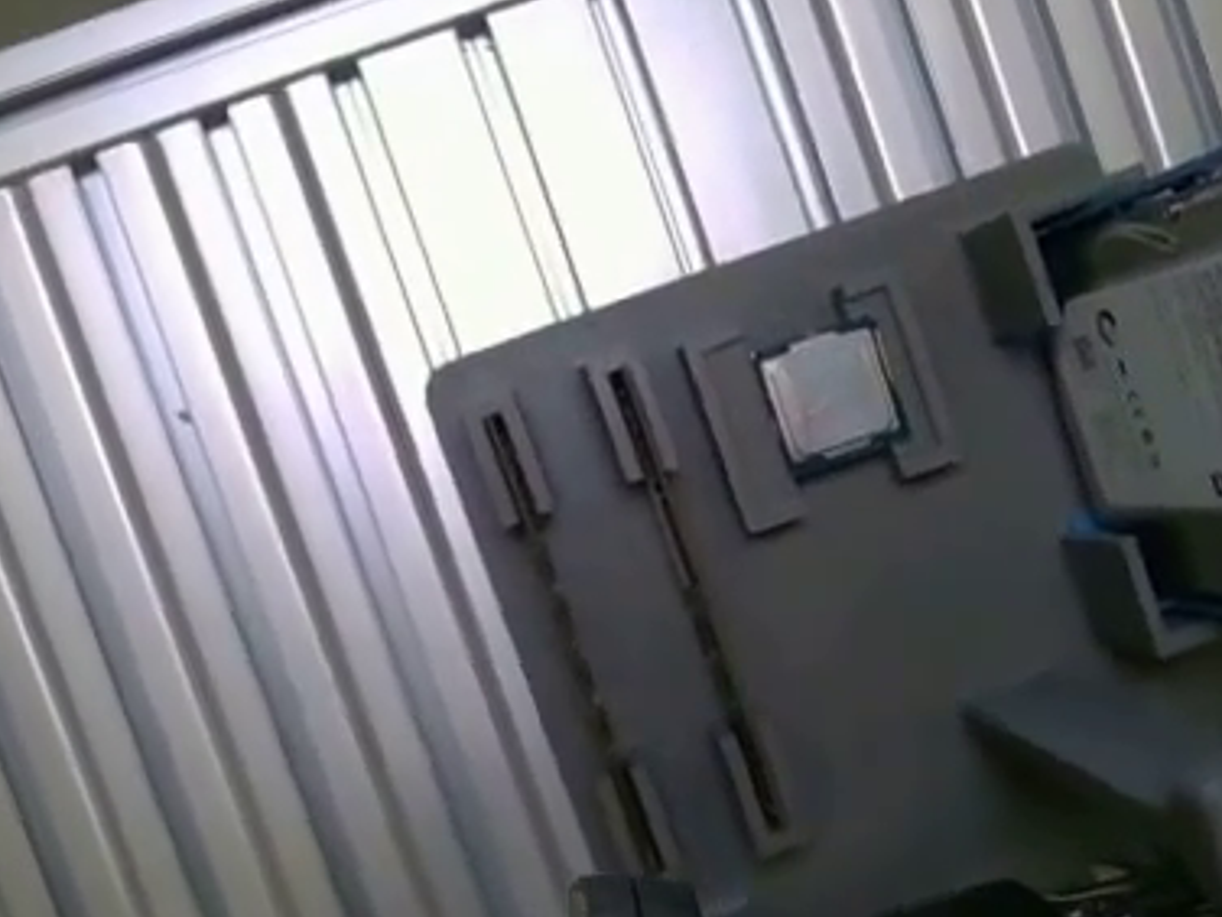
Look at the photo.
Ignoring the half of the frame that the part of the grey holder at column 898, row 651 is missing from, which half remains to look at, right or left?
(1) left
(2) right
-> 2
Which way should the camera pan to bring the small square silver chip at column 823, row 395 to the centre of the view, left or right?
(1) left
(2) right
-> 2
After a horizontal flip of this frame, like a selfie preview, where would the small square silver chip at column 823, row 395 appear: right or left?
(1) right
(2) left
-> 2
